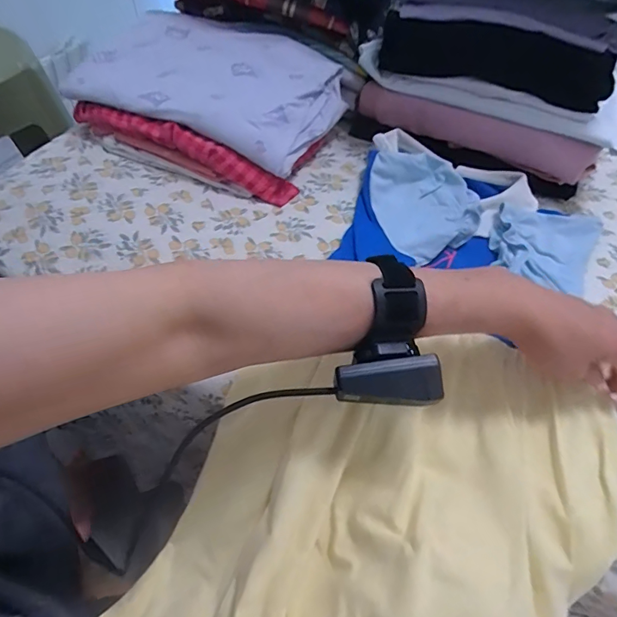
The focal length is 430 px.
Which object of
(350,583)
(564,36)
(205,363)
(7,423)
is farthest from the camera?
(564,36)

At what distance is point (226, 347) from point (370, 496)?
174 millimetres

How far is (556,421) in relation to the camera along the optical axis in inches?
14.09

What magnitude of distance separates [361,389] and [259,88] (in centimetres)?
40.5

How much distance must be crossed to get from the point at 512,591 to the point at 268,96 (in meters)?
0.524

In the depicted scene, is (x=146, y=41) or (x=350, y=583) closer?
(x=350, y=583)

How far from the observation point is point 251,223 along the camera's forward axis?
0.489 metres

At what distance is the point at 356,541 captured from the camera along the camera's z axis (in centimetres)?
32.4

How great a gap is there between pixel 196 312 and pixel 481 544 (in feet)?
0.826

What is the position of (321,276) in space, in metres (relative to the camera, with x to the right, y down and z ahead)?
(0.008, -0.020, 0.268)

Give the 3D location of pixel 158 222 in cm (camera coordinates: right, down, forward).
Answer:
(-16.1, -9.3, 45.9)

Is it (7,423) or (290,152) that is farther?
(290,152)

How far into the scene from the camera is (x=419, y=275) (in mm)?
288

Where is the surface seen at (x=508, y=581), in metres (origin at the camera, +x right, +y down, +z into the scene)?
(0.132, 0.180, 0.293)

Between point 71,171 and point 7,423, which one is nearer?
point 7,423

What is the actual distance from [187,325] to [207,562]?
0.232 meters

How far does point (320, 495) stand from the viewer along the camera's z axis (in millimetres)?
326

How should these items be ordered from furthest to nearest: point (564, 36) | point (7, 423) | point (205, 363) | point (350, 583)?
1. point (564, 36)
2. point (350, 583)
3. point (205, 363)
4. point (7, 423)

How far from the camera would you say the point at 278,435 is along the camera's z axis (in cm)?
35.6

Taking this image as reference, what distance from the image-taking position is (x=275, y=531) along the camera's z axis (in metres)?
0.312

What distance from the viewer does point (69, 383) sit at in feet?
0.655

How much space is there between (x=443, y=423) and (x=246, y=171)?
33.6cm

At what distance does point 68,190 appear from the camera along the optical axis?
0.461 m
